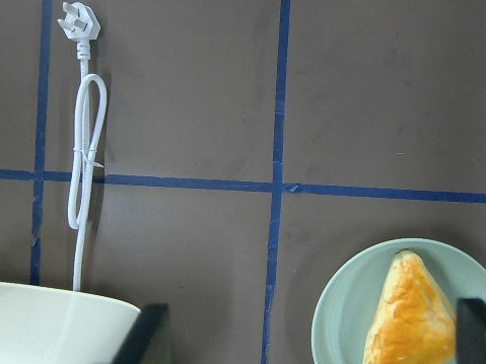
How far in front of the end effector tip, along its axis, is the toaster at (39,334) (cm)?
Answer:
25
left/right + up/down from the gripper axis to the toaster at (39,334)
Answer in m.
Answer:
0.23 to the left, then 0.14 down
